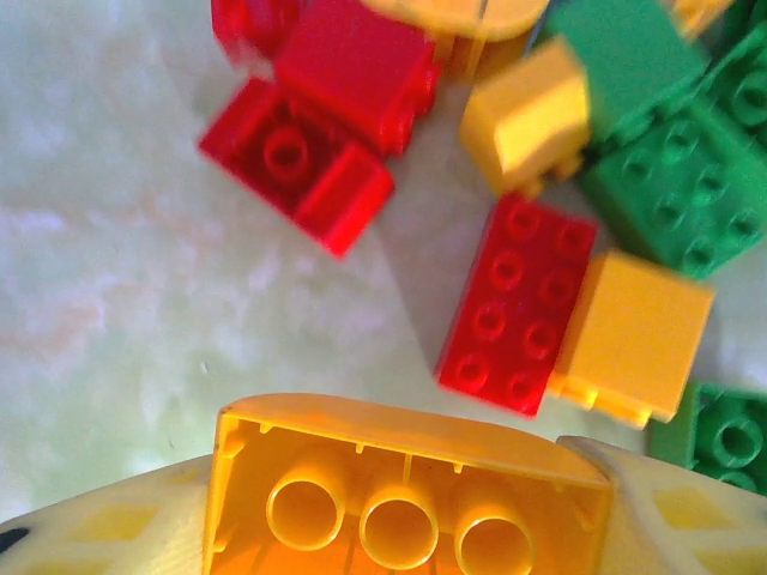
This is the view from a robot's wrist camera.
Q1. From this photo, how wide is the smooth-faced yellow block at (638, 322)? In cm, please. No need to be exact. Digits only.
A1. 3

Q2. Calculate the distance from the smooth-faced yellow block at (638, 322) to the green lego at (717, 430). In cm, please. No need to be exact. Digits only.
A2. 4

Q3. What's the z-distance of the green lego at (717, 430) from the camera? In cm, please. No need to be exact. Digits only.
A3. 14

